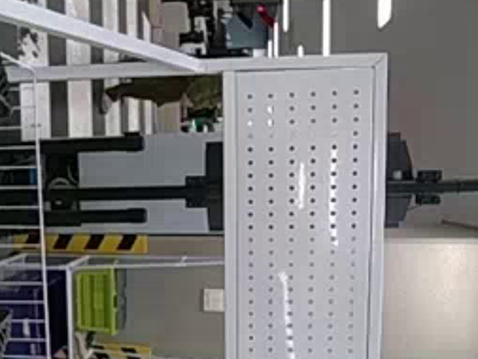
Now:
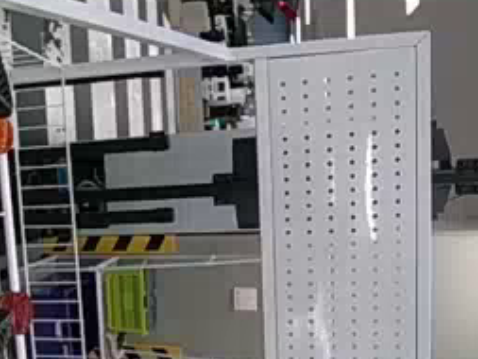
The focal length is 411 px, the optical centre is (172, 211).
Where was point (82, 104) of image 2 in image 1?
[57, 105]
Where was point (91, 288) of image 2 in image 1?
[61, 287]
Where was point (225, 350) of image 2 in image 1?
[195, 350]
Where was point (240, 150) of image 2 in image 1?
[214, 153]
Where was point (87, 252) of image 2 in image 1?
[58, 250]
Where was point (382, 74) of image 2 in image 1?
[342, 92]
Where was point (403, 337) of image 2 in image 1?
[355, 341]
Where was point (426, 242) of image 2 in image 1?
[378, 252]
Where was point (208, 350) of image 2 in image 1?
[178, 350]
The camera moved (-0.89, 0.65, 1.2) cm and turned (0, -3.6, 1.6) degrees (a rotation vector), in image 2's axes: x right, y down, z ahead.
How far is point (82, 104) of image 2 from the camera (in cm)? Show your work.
Same point in image 1: (57, 105)
Lens distortion: small
Corrected for the turn = (57, 105) rotated by (0, 3.6, -1.6) degrees = (82, 109)
Disparity in y = 109 - 104 = 5 px, too small to triangulate
Depth by eye ≈ 286.6 cm
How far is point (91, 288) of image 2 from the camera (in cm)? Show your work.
Same point in image 1: (61, 287)
Lens distortion: small
Corrected for the turn = (61, 287) rotated by (0, 3.6, -1.6) degrees = (90, 289)
Disparity in x = 90 - 91 = -1 px, too small to triangulate
Depth by eye ≈ 204.2 cm
